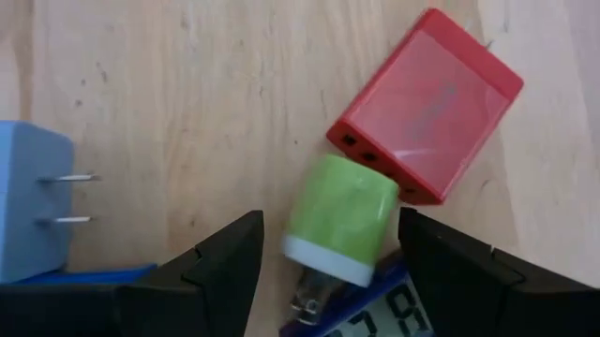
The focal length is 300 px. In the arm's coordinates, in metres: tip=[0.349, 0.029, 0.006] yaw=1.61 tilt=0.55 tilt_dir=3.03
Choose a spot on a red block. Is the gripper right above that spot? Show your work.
Red block: pixel (415, 125)
Spot straight below the gripper: (330, 221)
Gap right in the picture ≈ 0.025 m
Gap up in the picture ≈ 0.031 m
Picture right, in the arm's axes = (cos(yaw), sin(yaw)) = (cos(1.61), sin(1.61)) = (-0.039, 0.999)
Picture up, in the arm's axes = (-sin(yaw), cos(yaw)) = (-0.999, -0.039)
Move = gap right * picture right + gap up * picture up = 0.025 * (-0.039, 0.999) + 0.031 * (-0.999, -0.039) = (-0.032, 0.024) m
Goal = tip + move = (0.349, 0.029) + (-0.032, 0.024) = (0.317, 0.053) m
Length of the move = sqrt((-0.032)^2 + 0.024^2) = 0.040 m
Lined up (within 0.02 m)? 0.040 >= 0.02, so no
